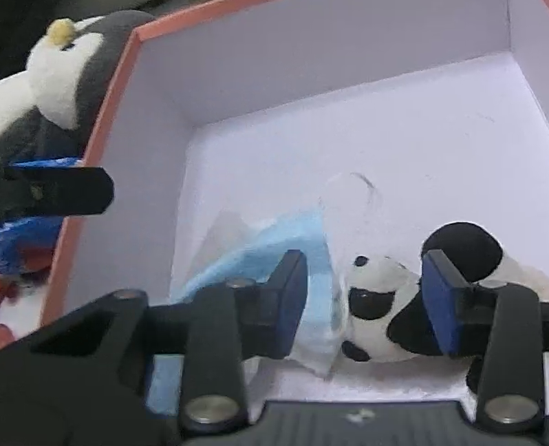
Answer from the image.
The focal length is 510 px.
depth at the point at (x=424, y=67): 41 cm
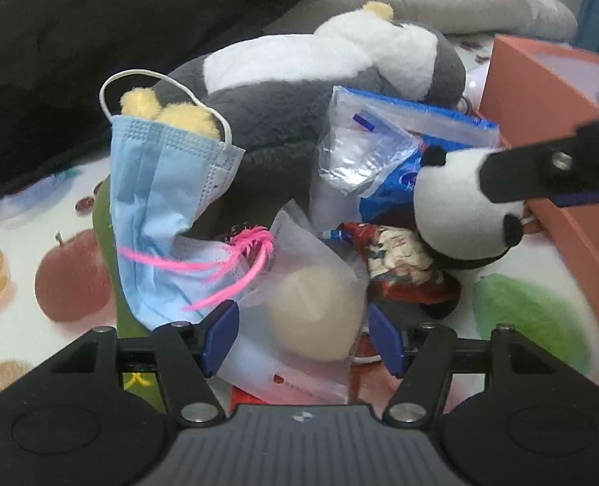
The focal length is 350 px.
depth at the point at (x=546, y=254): 24 cm
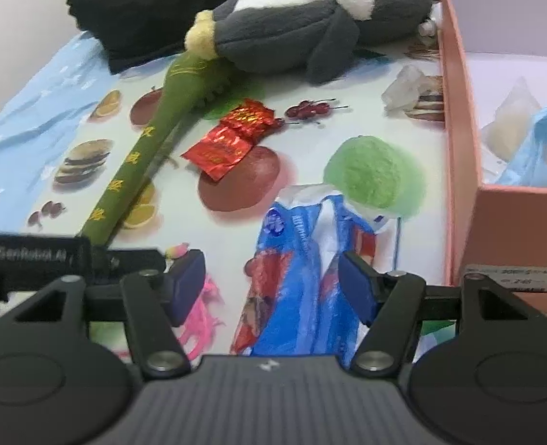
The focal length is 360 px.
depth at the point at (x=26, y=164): 49 cm
